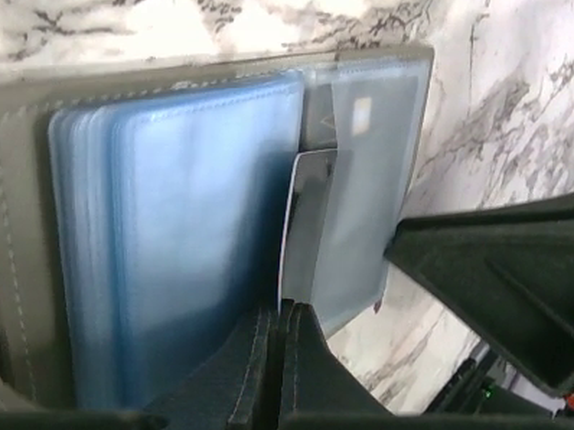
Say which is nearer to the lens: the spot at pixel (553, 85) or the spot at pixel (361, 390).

spot at pixel (361, 390)

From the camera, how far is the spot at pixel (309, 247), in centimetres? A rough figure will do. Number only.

17

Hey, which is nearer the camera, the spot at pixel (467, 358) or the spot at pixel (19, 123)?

spot at pixel (19, 123)

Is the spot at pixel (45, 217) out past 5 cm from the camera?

yes

